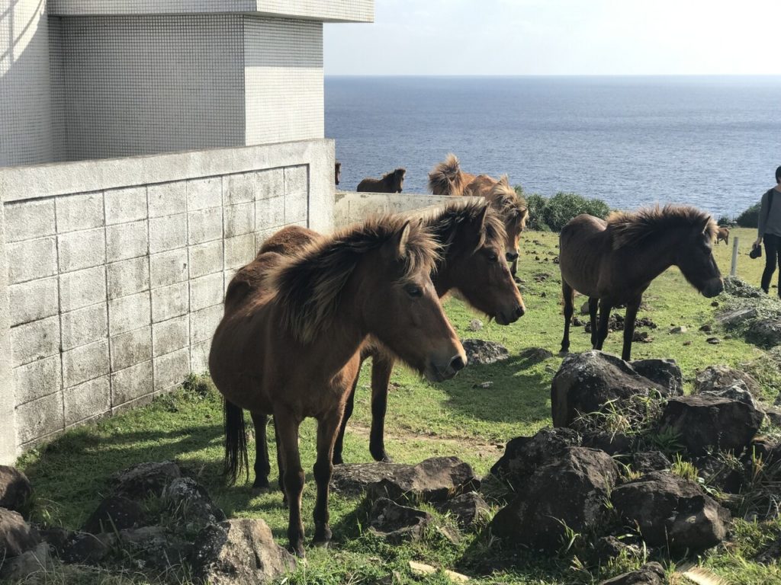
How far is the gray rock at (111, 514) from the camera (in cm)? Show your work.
Edge pixels: (84, 525), (147, 515)
Real size ≈ 38.3 cm
Size in pixels = √((147 − 84)² + (525 − 515)²) = 64 px
Focal length ≈ 850 px
Depth = focal length × real size ÷ size in pixels = 850 × 38.3 ÷ 64 = 508.7 cm
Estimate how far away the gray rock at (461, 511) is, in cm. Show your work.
Edge pixels: (447, 514), (481, 494)
Real size ≈ 25.8 cm
Size in pixels = √((481 − 447)² + (514 − 494)²) = 39 px
Depth = focal length × real size ÷ size in pixels = 850 × 25.8 ÷ 39 = 562.3 cm
